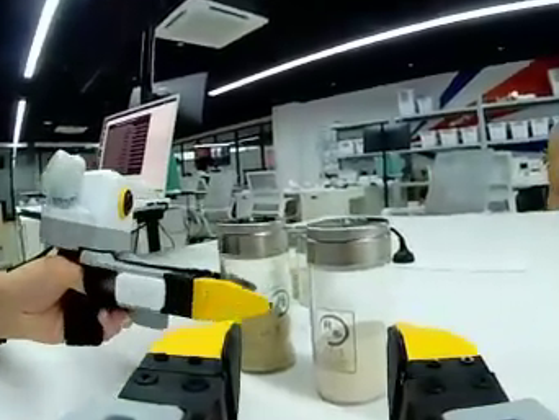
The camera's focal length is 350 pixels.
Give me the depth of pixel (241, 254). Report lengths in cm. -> I'd say 24.6cm.
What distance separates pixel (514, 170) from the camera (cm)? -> Roughly 242.3cm from the viewpoint.
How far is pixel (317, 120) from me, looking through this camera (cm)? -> Around 556.0cm.
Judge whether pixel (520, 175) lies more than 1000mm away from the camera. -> Yes.
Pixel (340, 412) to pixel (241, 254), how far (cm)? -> Estimated: 13.1cm.
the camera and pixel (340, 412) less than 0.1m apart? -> No.
